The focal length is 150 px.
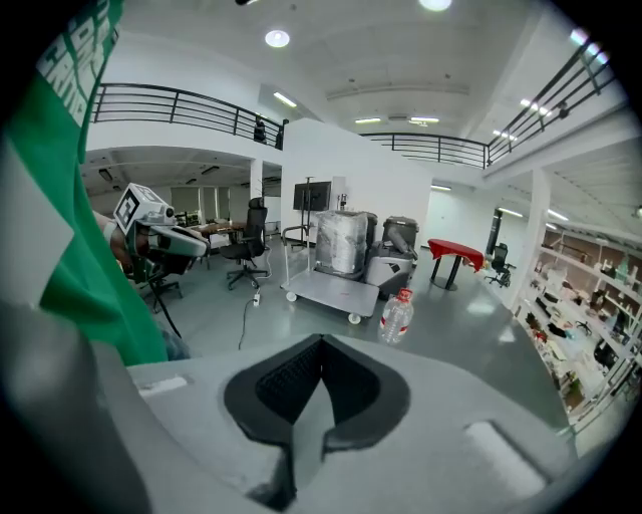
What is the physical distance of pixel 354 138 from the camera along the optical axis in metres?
2.82

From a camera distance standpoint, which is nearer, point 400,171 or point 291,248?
point 400,171

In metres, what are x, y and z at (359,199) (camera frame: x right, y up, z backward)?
(0.837, 1.284, -3.185)

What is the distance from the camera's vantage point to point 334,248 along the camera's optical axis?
2062 millimetres

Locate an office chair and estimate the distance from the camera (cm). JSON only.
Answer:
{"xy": [249, 249], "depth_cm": 184.8}

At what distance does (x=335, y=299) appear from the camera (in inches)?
60.49

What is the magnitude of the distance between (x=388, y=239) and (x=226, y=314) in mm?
2501

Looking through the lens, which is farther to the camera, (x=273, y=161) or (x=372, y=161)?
(x=273, y=161)

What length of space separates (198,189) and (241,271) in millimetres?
5979

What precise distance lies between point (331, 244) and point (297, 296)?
32.56 inches

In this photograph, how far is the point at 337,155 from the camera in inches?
123.84

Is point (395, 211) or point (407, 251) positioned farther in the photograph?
point (395, 211)

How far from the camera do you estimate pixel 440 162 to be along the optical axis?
300.2cm

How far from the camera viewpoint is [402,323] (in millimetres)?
1085

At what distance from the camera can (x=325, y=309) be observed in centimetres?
165.1

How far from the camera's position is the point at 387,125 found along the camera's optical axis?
447.9 centimetres

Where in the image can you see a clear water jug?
(396, 315)

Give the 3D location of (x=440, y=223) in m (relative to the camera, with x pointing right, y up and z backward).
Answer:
(3.846, 1.098, -4.114)

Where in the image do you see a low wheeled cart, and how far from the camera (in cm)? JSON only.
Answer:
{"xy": [336, 294], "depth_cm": 163.7}

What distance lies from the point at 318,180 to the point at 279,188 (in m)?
3.53
